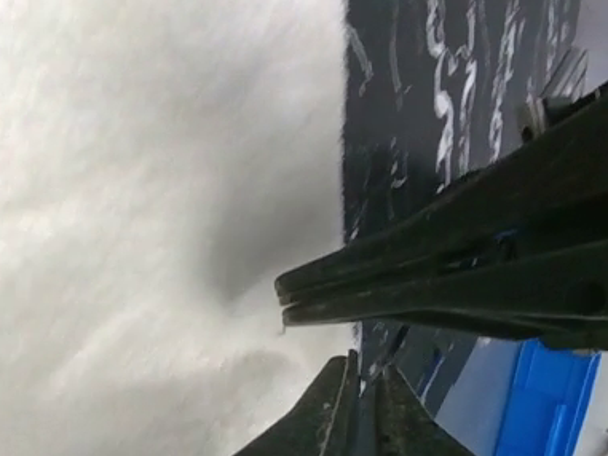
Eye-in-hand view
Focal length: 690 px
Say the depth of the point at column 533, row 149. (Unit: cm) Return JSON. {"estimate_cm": 15}
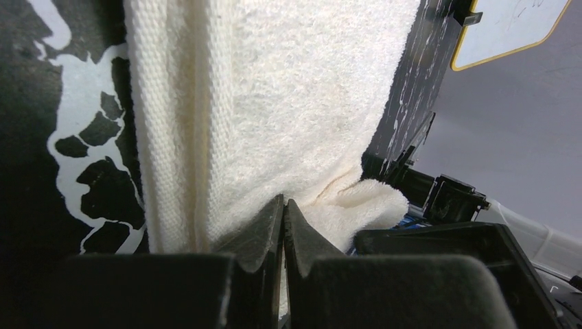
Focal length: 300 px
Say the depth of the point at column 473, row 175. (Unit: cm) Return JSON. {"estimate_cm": 77}
